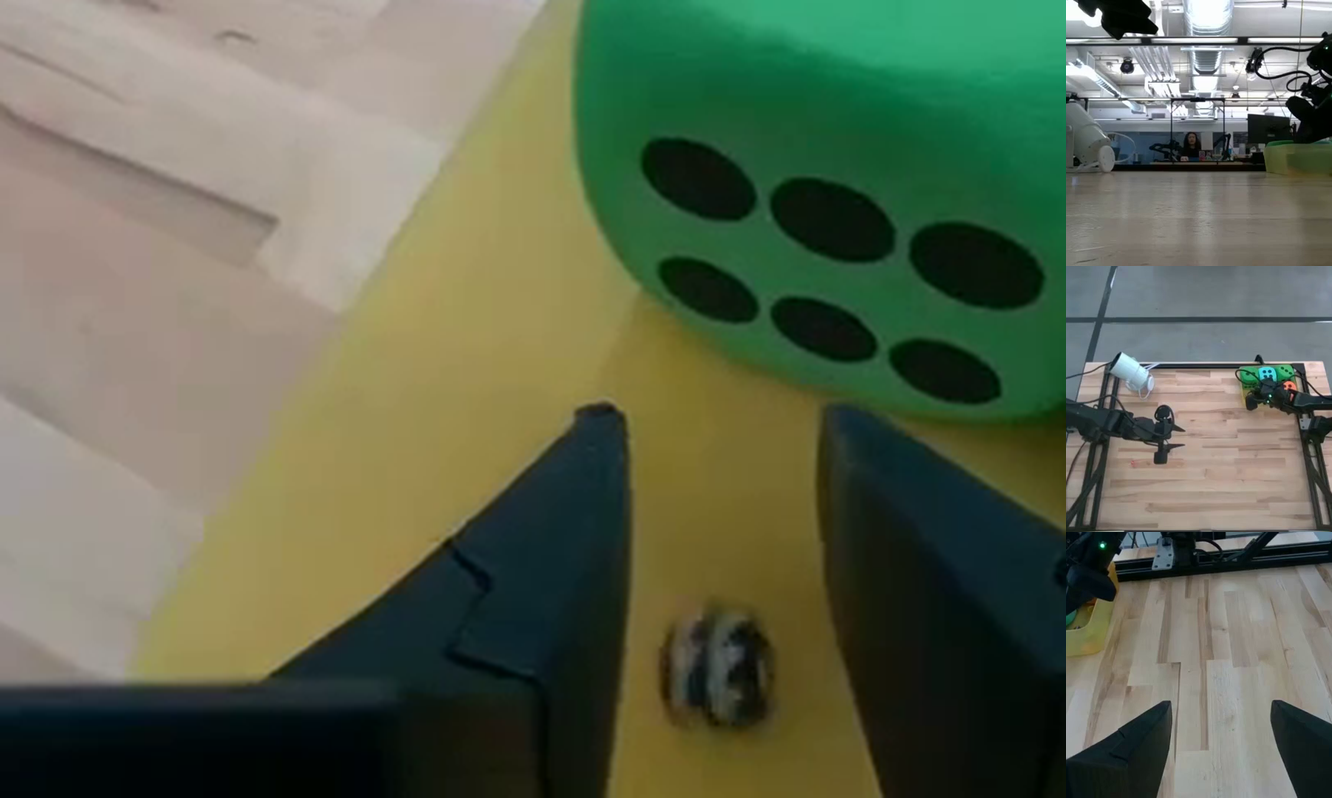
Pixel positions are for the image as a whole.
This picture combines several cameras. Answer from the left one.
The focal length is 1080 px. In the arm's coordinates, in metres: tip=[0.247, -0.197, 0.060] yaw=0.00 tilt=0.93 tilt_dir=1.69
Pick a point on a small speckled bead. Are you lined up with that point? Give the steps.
Small speckled bead: pixel (716, 665)
Where the gripper would land, going straight down: (781, 640)
Error right in the image: about -0.010 m
Error up in the image: about -0.005 m
Image right, in the arm's axes = (cos(yaw), sin(yaw)) = (cos(0.00), sin(0.00)) = (1.000, 0.000)
Image up, in the arm's axes = (-sin(yaw), cos(yaw)) = (0.000, 1.000)
Move = error right * image right + error up * image up = -0.010 * (1.000, 0.000) + (-0.005) * (0.000, 1.000) = (-0.010, -0.005) m
New position = tip + move = (0.247, -0.197) + (-0.010, -0.005) = (0.237, -0.202) m
Distance to move = sqrt((-0.010)^2 + (-0.005)^2) = 0.011 m
Lined up (within 0.02 m)? 0.011 < 0.02, so yes
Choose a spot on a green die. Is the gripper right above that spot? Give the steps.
Green die: pixel (916, 64)
Where the gripper would land, going straight down: (781, 640)
Error right in the image: about 0.022 m
Error up in the image: about 0.043 m
Image right, in the arm's axes = (cos(yaw), sin(yaw)) = (cos(0.00), sin(0.00)) = (1.000, 0.000)
Image up, in the arm's axes = (-sin(yaw), cos(yaw)) = (0.000, 1.000)
Move = error right * image right + error up * image up = 0.022 * (1.000, 0.000) + 0.043 * (0.000, 1.000) = (0.022, 0.043) m
New position = tip + move = (0.247, -0.197) + (0.022, 0.043) = (0.269, -0.154) m
Distance to move = sqrt(0.022^2 + 0.043^2) = 0.048 m
Lined up (within 0.02 m)? 0.048 >= 0.02, so no
